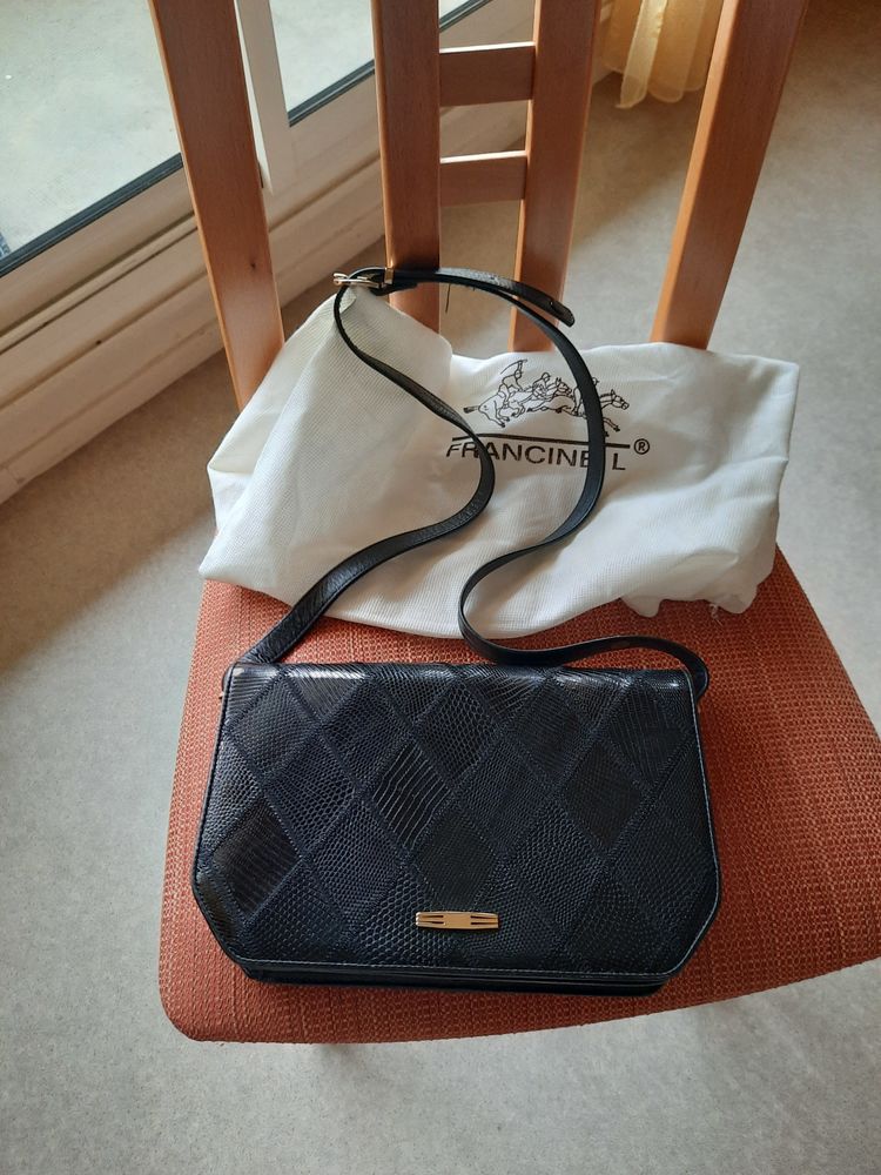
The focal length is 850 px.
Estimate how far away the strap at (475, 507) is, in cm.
55.0
